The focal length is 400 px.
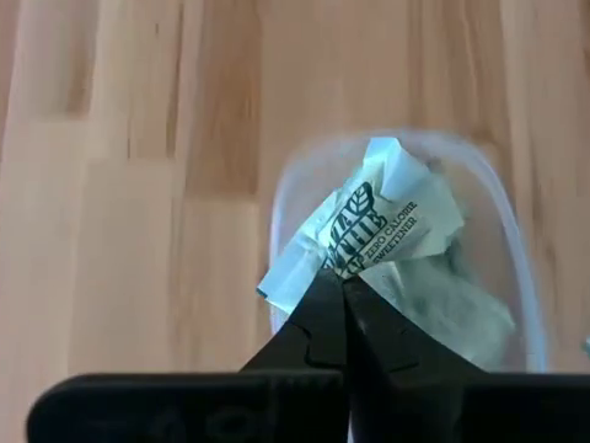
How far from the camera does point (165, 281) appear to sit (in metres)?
0.20

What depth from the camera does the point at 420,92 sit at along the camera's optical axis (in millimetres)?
210

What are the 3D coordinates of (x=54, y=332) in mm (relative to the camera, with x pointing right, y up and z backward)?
(-117, -54, -195)

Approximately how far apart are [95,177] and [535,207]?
0.23 m

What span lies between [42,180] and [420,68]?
0.680ft

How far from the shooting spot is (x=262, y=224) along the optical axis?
0.661 feet

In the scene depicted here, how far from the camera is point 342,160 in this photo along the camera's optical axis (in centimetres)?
20.6

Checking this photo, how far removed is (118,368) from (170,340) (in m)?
0.03

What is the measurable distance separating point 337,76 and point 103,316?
17.1cm

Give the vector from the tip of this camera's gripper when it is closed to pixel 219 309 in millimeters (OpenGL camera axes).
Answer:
(-50, -23, -86)

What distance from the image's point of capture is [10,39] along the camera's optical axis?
0.22 m

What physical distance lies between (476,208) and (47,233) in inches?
8.58

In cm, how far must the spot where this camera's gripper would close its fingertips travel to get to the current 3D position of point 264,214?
10.0

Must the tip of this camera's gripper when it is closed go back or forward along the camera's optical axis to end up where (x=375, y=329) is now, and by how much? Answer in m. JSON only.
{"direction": "back", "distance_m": 0.036}

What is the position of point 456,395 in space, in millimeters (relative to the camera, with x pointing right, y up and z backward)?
(17, -18, -41)

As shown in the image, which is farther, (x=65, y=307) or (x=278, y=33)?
(x=278, y=33)

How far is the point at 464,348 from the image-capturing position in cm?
14.3

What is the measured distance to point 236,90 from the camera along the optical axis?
0.698 ft

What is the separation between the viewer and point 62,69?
0.22 m

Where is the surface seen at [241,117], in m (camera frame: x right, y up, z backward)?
(-0.028, 0.055, -0.210)

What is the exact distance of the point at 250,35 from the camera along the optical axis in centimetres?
21.8

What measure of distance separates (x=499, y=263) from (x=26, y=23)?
11.12 inches

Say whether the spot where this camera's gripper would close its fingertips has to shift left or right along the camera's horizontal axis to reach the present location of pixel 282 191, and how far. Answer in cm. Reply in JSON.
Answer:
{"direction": "left", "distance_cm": 2.0}

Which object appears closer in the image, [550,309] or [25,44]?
[550,309]

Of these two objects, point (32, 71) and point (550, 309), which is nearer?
point (550, 309)
